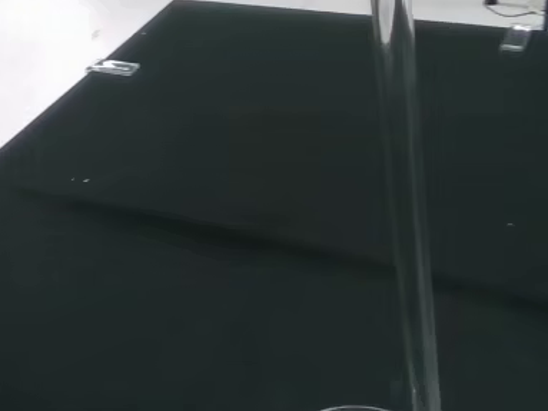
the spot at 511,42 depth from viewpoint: 0.747 metres
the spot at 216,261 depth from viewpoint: 0.550 metres
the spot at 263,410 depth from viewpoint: 0.454 metres
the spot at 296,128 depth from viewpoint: 0.666 metres
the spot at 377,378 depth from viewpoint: 0.466 metres
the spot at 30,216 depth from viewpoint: 0.601 metres
